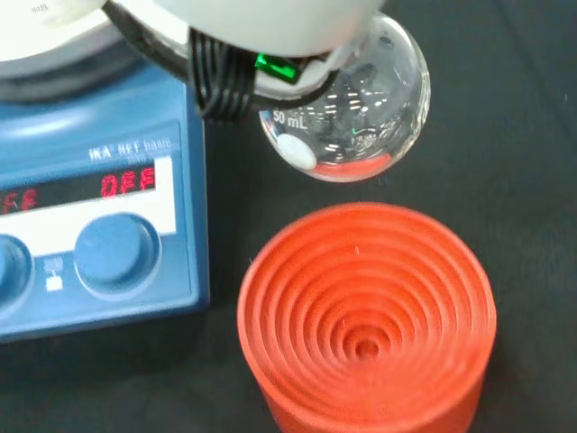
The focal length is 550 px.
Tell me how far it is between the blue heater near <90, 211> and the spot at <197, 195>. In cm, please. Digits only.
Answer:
5.1
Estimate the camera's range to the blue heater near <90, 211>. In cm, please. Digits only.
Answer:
26.5
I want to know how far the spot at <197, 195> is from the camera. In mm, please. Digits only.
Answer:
269
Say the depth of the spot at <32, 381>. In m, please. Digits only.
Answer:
0.274
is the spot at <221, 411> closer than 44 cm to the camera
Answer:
Yep.
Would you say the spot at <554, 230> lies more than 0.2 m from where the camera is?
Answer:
Yep.
